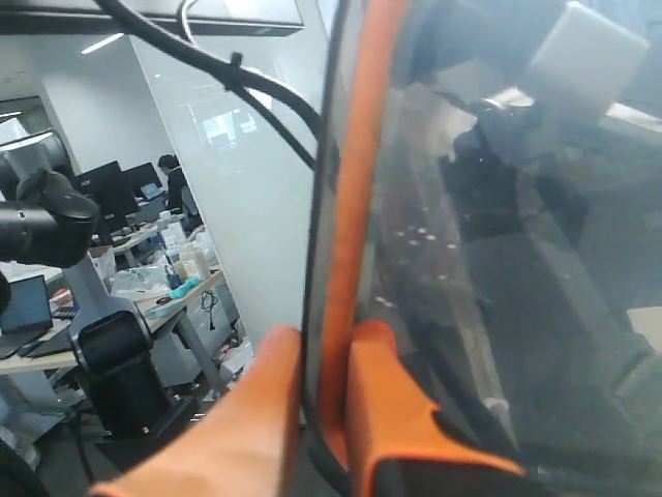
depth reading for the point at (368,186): 0.1 m
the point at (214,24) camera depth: 0.2 m
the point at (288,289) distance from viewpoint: 1.6 m
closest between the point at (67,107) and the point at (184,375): the point at (184,375)
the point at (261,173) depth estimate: 1.6 m
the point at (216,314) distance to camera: 2.1 m
